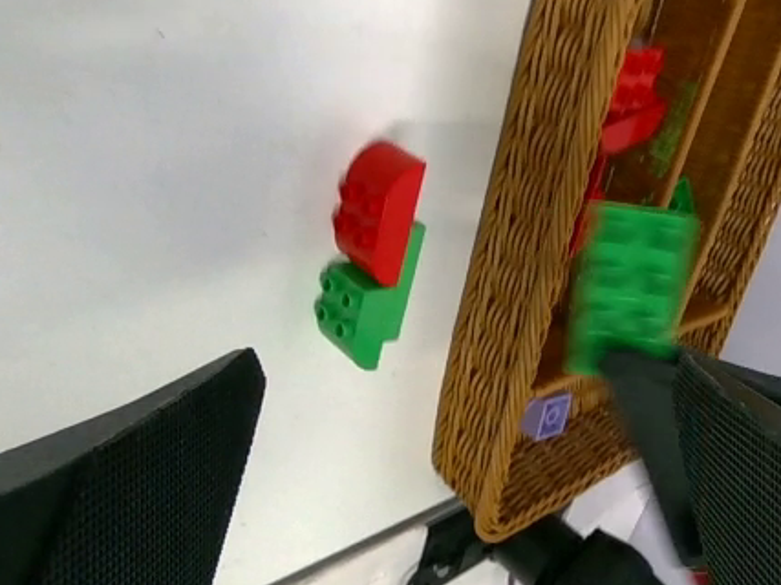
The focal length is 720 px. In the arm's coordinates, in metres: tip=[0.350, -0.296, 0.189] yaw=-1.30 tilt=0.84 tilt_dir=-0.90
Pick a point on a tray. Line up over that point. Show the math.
Tray: pixel (505, 309)
Spot straight below the gripper: (126, 128)
Error right in the image ≈ 0.166 m
Error up in the image ≈ -0.149 m
Image right, in the arm's axes = (cos(yaw), sin(yaw)) = (cos(-1.30), sin(-1.30)) = (0.267, -0.964)
Image up, in the arm's axes = (-sin(yaw), cos(yaw)) = (0.964, 0.267)
Move = error right × image right + error up × image up = 0.166 × (0.267, -0.964) + (-0.149) × (0.964, 0.267) = (-0.099, -0.200) m
Goal = tip + move = (0.350, -0.296) + (-0.099, -0.200) = (0.251, -0.496) m
Length of the move = √((-0.099)² + (-0.200)²) = 0.223 m
Lined up to begin with (within 0.02 m)? 0.223 ≥ 0.02, so no
